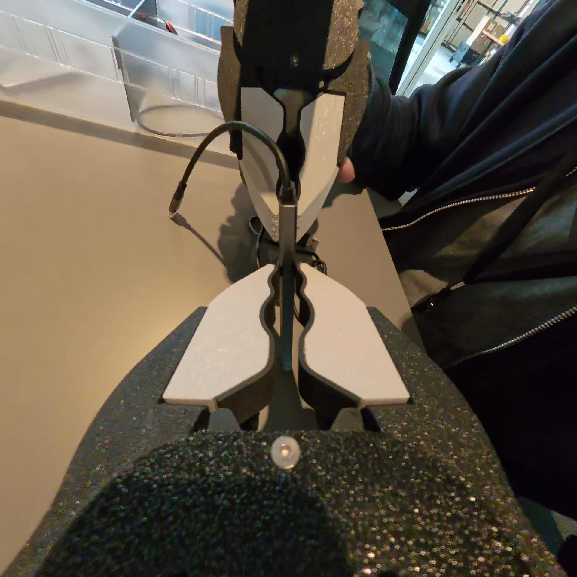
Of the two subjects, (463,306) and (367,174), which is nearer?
(463,306)

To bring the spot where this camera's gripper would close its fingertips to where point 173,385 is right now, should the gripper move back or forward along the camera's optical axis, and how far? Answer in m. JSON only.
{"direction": "back", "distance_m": 0.077}

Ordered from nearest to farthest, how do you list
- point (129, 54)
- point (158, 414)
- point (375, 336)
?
point (158, 414)
point (375, 336)
point (129, 54)

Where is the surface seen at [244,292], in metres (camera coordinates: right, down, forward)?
(-0.019, 0.002, 0.102)

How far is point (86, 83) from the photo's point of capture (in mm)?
237

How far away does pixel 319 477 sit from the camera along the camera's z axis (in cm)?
4.5

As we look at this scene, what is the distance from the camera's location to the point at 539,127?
0.228 m

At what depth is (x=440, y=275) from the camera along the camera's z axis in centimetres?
30.0

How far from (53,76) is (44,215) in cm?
14.8

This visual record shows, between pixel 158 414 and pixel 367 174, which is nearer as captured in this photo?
pixel 158 414

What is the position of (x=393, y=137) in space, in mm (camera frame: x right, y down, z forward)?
(142, -204, 326)

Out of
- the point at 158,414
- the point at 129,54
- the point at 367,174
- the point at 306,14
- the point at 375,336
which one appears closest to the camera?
the point at 158,414

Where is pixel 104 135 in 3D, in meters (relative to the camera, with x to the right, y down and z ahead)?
(-0.201, -0.168, 0.265)

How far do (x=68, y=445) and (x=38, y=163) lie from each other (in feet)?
0.799

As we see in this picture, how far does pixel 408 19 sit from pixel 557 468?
1018 millimetres

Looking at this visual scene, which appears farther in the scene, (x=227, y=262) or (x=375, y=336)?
(x=227, y=262)

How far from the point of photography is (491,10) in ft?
12.074

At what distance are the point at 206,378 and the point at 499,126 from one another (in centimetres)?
37.2

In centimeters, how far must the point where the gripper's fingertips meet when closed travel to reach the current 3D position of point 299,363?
7.4

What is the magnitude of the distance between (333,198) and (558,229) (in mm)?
227

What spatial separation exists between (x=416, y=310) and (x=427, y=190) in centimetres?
16.6

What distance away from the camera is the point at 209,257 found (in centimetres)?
22.8

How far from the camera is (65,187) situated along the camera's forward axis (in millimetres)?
217

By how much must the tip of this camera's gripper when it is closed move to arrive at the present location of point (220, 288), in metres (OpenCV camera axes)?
(-0.060, 0.012, 0.072)

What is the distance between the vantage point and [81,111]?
0.260 m

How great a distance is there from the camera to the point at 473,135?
275 millimetres

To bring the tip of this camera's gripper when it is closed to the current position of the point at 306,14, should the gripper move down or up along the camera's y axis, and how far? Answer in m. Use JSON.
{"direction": "up", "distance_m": 0.146}
